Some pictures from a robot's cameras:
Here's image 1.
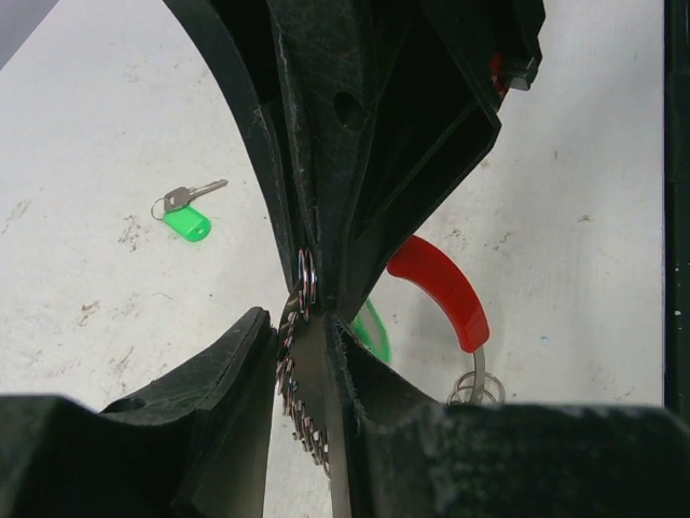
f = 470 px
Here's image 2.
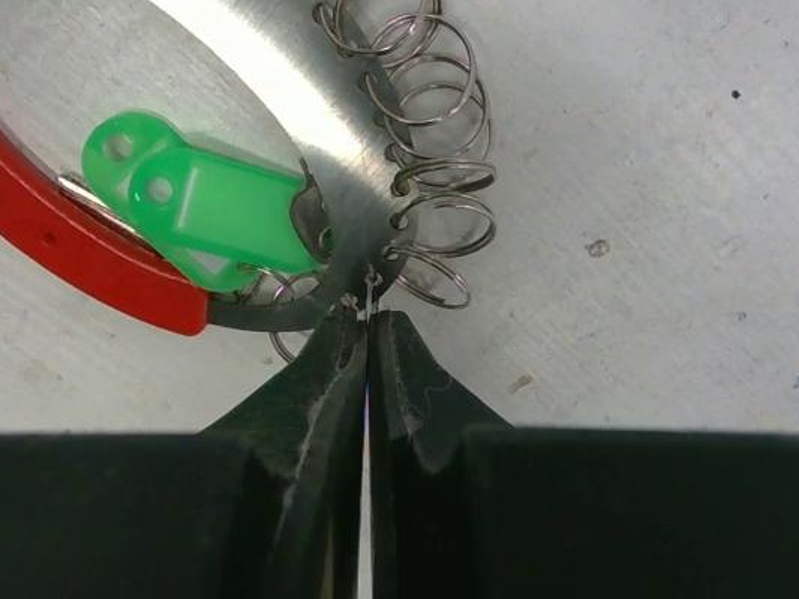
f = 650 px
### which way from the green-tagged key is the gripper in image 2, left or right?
right

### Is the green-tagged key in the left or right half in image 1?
left

